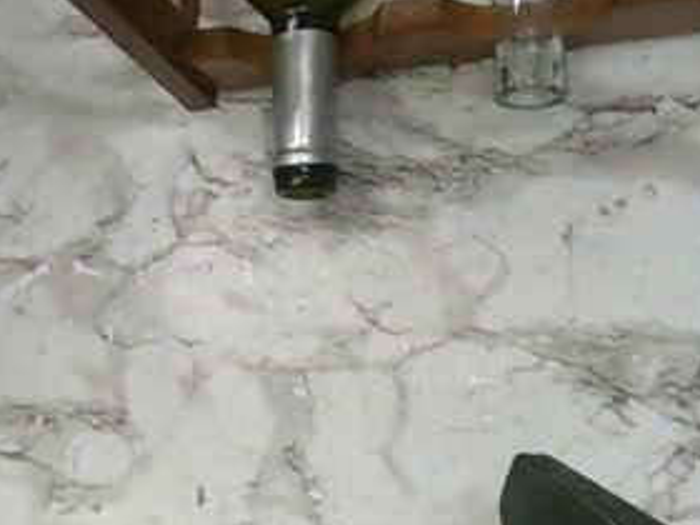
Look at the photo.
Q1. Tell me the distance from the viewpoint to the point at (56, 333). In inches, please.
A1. ~20.6 inches

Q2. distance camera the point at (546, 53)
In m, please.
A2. ~0.445 meters

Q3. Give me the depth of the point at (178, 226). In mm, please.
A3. ~518 millimeters

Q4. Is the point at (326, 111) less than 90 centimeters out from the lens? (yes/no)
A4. Yes

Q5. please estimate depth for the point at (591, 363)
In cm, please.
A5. ~44.9 centimeters

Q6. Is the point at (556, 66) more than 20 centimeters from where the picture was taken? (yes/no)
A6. Yes

